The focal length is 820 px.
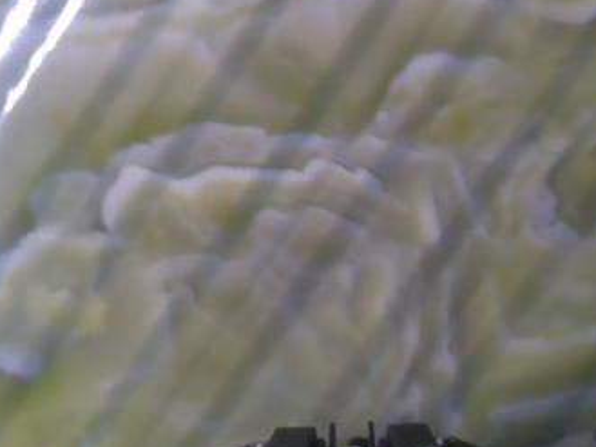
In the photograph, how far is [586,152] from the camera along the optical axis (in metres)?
0.316

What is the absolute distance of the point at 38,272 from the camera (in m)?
0.363

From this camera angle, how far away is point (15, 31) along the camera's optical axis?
1.170ft

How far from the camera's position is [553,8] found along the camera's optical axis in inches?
12.38

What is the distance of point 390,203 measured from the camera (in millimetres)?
332

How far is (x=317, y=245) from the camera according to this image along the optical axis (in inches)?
13.35

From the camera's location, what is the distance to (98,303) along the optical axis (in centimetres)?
35.9

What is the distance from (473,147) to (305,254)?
82 millimetres

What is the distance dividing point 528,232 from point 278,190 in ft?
0.340

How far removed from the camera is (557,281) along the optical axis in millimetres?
322

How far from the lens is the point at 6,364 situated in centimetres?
36.9

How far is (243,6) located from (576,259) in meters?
0.170

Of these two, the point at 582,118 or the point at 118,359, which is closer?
the point at 582,118

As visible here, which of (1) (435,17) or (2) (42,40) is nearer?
(1) (435,17)

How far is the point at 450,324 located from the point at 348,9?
0.135 meters

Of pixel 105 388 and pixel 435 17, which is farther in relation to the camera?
pixel 105 388

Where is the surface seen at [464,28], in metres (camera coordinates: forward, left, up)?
(0.321, -0.066, 0.078)

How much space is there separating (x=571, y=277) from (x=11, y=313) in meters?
0.237

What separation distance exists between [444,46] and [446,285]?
9.7 centimetres

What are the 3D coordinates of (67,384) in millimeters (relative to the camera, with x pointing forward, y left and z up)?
(364, 98, -69)

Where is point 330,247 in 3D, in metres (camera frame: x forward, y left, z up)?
(0.338, -0.014, -0.010)
